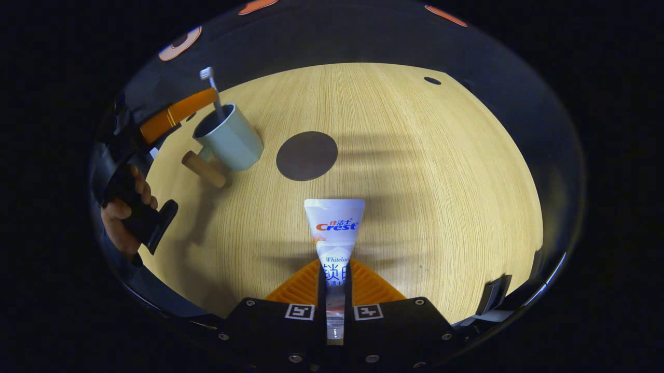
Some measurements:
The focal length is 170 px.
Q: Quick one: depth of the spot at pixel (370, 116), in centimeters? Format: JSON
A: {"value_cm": 24.5}
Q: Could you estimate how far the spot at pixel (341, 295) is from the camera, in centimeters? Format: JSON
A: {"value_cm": 12.2}
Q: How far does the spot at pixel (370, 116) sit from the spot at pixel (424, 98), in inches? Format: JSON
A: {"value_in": 6.3}
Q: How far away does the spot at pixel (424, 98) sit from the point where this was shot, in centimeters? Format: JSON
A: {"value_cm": 25.6}
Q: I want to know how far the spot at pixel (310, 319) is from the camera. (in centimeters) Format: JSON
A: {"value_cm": 6.4}
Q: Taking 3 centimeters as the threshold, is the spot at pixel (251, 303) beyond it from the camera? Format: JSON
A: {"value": true}
